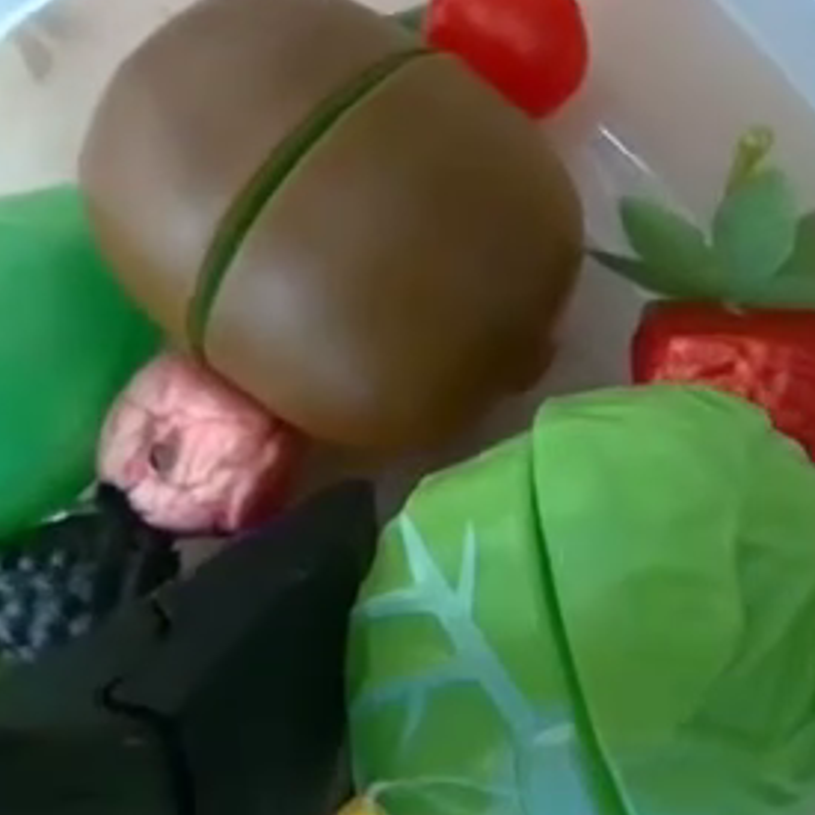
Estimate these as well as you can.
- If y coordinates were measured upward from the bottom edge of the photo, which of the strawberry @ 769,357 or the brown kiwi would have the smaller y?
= the strawberry
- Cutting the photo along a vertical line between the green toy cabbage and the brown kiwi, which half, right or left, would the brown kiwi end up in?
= left
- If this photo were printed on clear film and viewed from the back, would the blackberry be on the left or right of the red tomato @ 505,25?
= right
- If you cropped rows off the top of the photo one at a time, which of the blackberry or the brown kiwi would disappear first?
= the brown kiwi
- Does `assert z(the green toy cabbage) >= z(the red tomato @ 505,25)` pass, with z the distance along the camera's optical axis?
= no
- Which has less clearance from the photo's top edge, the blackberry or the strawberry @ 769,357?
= the strawberry
